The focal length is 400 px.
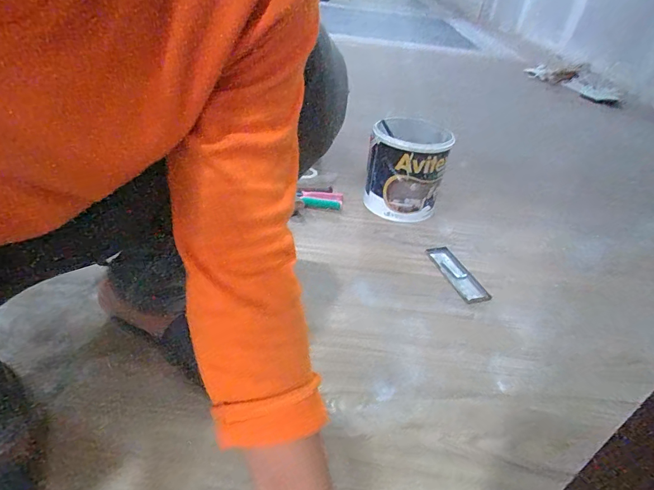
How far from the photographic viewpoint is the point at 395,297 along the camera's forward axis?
29.37 inches

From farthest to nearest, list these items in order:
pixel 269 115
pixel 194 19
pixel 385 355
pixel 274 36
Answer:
pixel 385 355 → pixel 269 115 → pixel 274 36 → pixel 194 19

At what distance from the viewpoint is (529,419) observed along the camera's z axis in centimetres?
53.5

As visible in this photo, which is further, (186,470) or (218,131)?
(186,470)

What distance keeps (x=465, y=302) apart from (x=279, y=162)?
52.1 cm

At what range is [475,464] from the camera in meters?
0.483

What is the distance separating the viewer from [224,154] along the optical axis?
11.26 inches

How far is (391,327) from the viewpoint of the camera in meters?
0.680

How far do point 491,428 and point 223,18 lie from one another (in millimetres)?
548

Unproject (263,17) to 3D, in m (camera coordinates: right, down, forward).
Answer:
(-0.039, -0.140, 0.247)

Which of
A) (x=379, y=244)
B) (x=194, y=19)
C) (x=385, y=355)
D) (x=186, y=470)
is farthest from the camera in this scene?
(x=379, y=244)

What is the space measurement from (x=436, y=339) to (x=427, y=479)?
23.3 centimetres

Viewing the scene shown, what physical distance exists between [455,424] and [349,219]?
50.8 centimetres

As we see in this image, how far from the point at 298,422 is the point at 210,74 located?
258 mm

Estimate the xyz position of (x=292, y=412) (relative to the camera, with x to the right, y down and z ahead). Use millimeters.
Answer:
(-27, 131, 316)

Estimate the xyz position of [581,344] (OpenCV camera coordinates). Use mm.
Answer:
(407, 159, 645)

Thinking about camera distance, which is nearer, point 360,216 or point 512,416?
point 512,416

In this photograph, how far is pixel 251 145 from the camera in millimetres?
296

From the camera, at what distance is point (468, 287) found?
29.29 inches

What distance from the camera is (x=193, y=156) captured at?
0.284m

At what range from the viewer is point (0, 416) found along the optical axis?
0.387 metres

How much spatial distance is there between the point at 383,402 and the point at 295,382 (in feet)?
0.883

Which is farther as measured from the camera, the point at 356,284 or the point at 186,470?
the point at 356,284
